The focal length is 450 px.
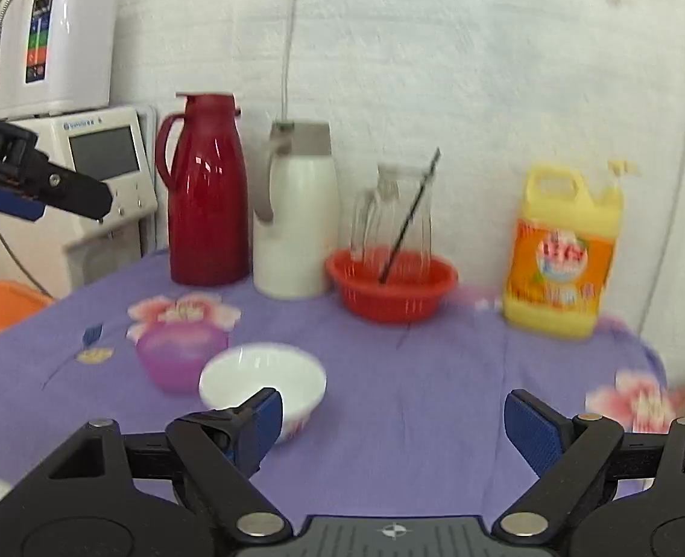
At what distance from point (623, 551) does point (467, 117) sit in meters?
0.674

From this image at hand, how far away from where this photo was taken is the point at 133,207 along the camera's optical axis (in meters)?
0.792

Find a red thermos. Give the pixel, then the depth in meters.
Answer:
[208, 191], 0.655 meters

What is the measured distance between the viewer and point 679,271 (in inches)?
23.03

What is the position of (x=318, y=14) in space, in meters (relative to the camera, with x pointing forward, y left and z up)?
(0.654, 0.052, 0.436)

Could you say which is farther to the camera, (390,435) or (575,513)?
(390,435)

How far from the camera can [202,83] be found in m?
0.762

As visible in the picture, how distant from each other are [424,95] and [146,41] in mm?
586

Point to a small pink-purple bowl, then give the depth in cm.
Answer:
[182,352], 46.9 cm

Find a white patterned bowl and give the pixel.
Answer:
(263, 379)

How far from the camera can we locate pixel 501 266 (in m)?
0.695

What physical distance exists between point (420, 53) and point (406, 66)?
30mm

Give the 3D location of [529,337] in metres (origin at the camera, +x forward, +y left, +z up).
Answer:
(0.585, -0.260, -0.082)

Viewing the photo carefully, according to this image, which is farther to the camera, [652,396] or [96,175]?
[96,175]

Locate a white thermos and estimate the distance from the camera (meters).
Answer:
(293, 209), 0.615 meters

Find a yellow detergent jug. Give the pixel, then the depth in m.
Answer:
[565, 258], 0.545 m

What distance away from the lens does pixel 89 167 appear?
0.690 m

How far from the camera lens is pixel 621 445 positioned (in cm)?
7.5

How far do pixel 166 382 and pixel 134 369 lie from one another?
77mm

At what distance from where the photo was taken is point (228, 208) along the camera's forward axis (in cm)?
67.6

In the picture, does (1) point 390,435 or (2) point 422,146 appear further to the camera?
(2) point 422,146

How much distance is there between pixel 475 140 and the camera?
2.111ft

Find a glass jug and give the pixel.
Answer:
[413, 229]
